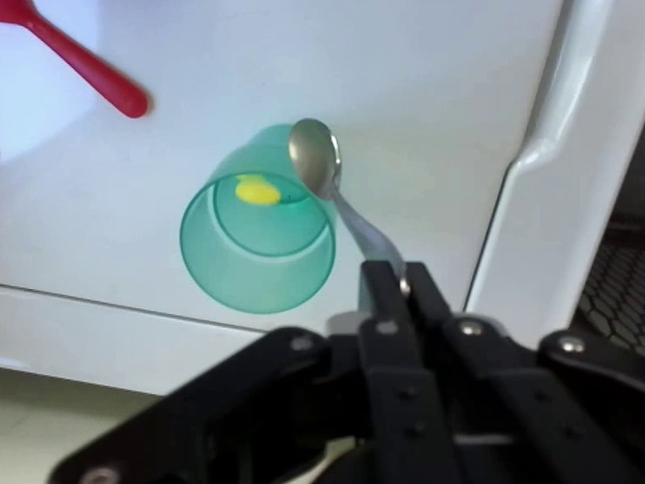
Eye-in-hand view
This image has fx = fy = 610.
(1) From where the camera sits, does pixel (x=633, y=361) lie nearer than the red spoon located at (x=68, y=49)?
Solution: yes
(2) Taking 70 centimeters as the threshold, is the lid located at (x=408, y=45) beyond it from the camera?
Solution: no
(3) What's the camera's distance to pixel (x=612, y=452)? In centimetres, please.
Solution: 8.8 centimeters
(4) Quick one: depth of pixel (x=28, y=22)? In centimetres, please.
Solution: 41.5 centimeters
